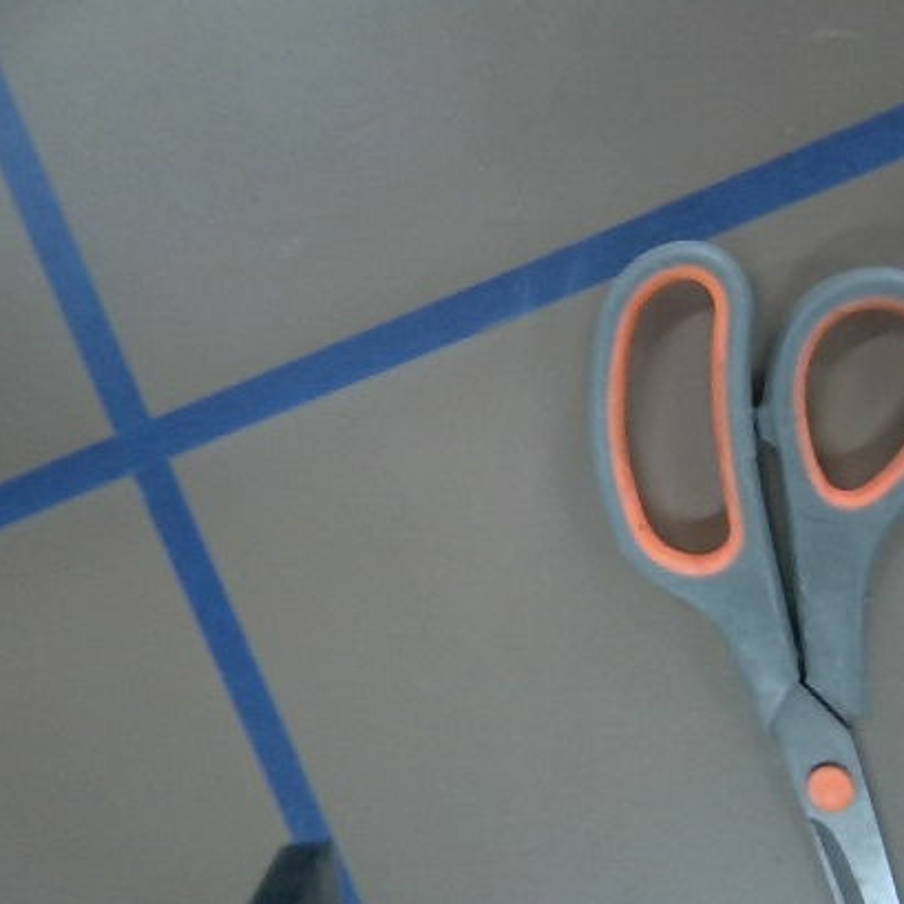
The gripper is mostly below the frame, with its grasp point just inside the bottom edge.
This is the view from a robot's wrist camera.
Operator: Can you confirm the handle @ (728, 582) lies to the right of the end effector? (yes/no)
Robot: Yes.
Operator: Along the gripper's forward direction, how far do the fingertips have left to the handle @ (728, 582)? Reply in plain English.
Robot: 6.0 cm ahead.
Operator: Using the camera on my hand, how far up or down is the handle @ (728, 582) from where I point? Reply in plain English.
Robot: 3.3 cm up in the tool frame.
